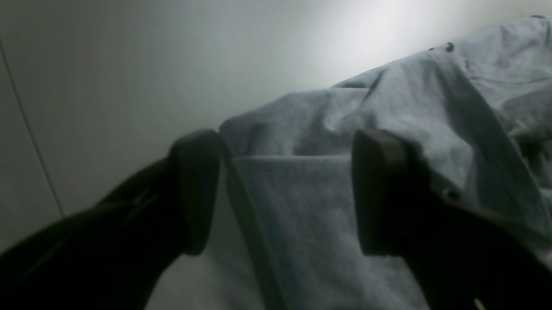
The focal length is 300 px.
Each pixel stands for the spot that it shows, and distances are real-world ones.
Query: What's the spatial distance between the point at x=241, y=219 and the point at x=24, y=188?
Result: roughly 12.7 cm
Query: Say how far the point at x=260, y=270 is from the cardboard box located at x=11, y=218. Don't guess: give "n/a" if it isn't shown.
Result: n/a
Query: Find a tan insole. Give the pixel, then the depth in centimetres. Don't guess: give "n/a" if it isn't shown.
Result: n/a
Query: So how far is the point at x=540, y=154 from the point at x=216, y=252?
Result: Around 34.0 cm.
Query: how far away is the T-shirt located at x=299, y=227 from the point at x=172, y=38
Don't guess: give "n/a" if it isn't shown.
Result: I'd say 16.5 cm.
